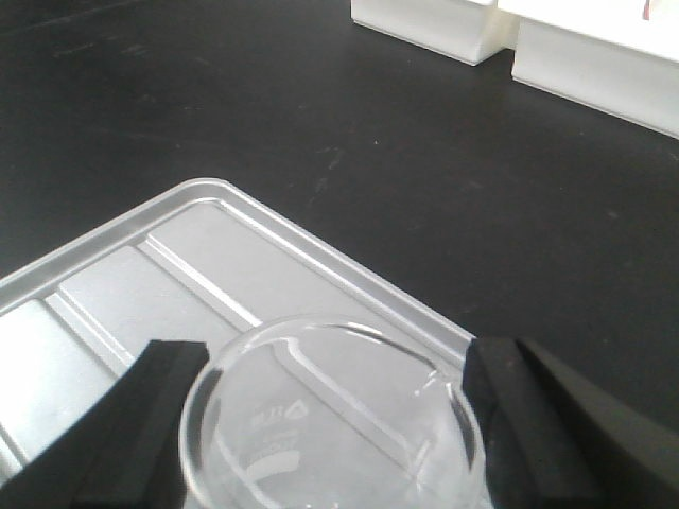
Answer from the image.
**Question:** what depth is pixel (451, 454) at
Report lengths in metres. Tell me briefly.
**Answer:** The distance between the lens and pixel (451, 454) is 0.107 metres.

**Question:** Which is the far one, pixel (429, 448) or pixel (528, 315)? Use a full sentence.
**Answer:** Of the pair pixel (429, 448) and pixel (528, 315), the one farther out is pixel (528, 315).

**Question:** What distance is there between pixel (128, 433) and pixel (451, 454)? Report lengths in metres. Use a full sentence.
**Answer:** The actual distance between pixel (128, 433) and pixel (451, 454) is close to 0.063 metres.

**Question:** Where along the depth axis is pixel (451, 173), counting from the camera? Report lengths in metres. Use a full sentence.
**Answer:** The distance from the camera to pixel (451, 173) comes out to 0.330 metres.

